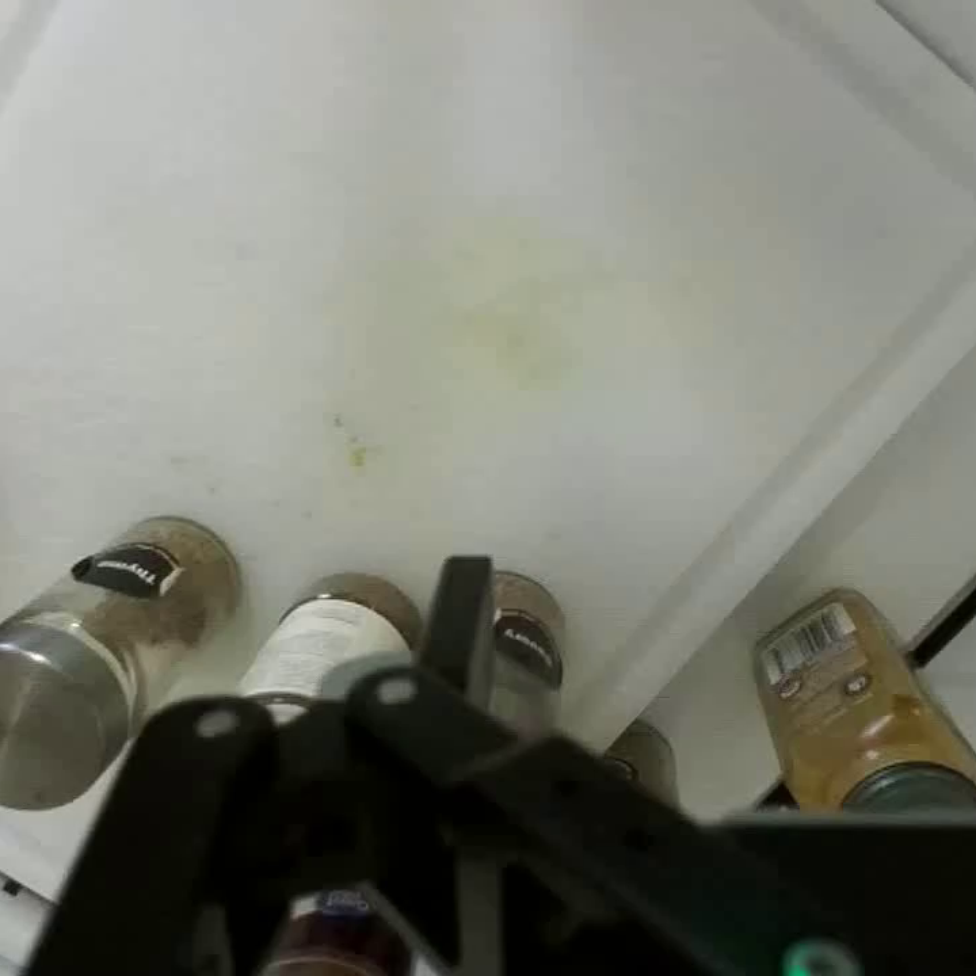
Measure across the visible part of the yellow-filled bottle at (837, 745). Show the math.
Real span ≈ 5.1 cm
Edges: (783, 783), (925, 686)
Span in pixels = √((925 - 783)² + (783 - 686)²) = 172 px
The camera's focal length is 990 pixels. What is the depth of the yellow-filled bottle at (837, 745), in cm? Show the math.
Depth = focal length · real span / span in pixels = 990 · 5.1 / 172 = 29.4 cm
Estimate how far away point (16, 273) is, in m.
0.296
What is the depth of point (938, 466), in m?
0.348
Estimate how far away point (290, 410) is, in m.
0.304
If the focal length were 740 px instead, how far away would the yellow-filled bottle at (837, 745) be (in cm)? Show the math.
Depth = focal length · real span / span in pixels = 740 · 5.1 / 172 = 21.9 cm
